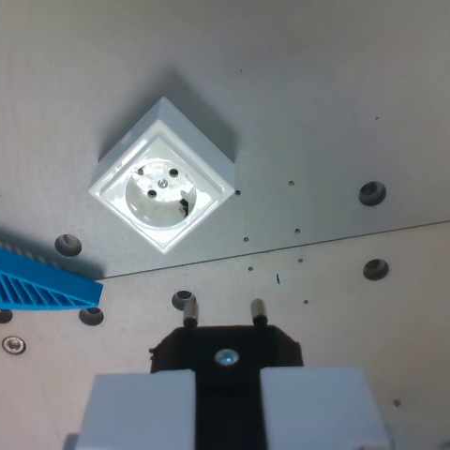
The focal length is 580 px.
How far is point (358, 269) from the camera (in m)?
0.41
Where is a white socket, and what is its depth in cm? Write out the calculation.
Location: (165, 177)
Endpoints: (123, 220), (205, 137)
Apparent span = sqrt((205 - 123)^2 + (220 - 137)^2) = 117 px
True span: about 7.0 cm
Depth = focal length * true span / apparent span = 580 * 7.0 / 117 = 34.7 cm
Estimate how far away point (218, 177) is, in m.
0.33
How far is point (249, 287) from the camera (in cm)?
41.7
